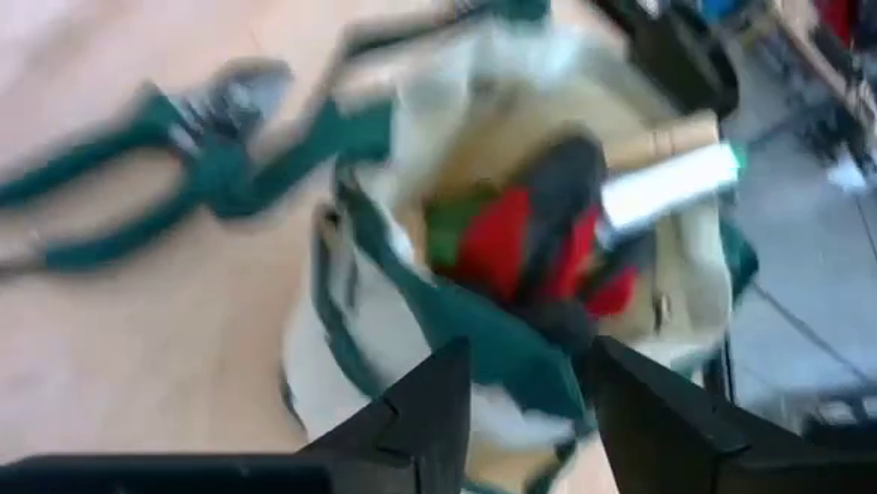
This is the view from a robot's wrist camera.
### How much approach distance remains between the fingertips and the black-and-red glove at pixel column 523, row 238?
~5.4 cm

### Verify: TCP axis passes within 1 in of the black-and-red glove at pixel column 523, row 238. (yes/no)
yes

